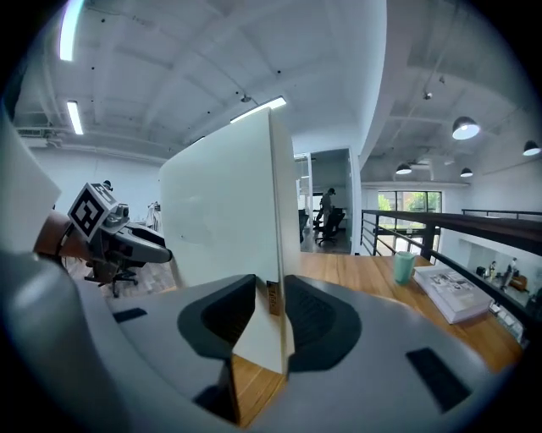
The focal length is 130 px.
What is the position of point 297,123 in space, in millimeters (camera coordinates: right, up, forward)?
(665, 2267, 2773)

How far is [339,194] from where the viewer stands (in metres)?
4.740

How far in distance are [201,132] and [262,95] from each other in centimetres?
221.5

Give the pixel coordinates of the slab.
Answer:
(220, 203)

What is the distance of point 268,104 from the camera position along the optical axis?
1763 mm

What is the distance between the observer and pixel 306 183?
2.814 metres

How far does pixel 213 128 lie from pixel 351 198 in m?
4.156

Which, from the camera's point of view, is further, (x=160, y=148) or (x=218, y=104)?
(x=160, y=148)

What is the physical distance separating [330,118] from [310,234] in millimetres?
2764

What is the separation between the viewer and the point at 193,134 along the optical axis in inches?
130.18

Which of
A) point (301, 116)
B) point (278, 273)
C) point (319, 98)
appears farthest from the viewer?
point (301, 116)

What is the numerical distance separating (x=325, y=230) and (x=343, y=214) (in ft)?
2.070

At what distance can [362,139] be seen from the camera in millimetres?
1823

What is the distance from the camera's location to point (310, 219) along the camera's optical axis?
2.816 m

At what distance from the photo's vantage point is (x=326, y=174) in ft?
15.892

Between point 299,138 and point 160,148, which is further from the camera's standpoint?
point 160,148

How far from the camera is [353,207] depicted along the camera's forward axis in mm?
2381

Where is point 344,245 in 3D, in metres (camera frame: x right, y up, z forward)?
(1.974, -0.877, 3.115)
